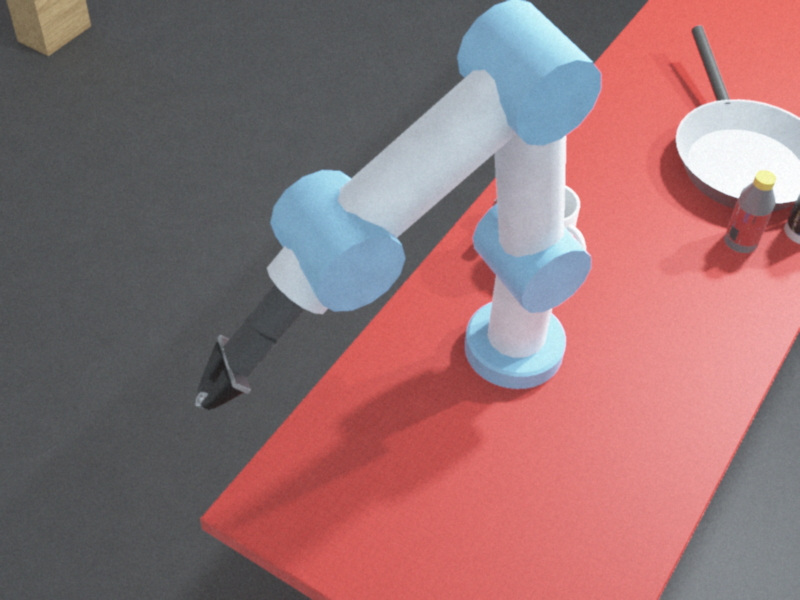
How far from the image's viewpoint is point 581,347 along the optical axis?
1.52 m

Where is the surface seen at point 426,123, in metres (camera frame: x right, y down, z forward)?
(0.027, -0.178, 1.117)

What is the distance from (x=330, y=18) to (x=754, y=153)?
168.4 cm

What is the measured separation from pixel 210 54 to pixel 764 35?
5.210 ft

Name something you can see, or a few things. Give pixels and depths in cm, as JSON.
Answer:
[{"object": "bottle", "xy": [752, 213], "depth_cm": 159.1}]

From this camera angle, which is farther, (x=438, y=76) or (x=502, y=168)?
(x=438, y=76)

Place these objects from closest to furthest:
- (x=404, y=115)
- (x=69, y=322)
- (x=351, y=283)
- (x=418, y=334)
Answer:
(x=351, y=283), (x=418, y=334), (x=69, y=322), (x=404, y=115)

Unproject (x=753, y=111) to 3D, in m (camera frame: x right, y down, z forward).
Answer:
(0.580, -0.309, 1.816)

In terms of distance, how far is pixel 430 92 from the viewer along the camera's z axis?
2.98 meters

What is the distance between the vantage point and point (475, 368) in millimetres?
1484

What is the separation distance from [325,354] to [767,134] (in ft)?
3.38

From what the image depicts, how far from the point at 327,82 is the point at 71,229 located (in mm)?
811

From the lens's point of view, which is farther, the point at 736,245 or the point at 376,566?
the point at 736,245

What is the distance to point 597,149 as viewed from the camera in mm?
1791

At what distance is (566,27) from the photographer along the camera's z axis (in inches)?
125.42

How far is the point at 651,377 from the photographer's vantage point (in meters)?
1.50

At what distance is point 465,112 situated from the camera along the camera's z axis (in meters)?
1.10

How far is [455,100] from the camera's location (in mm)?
1110
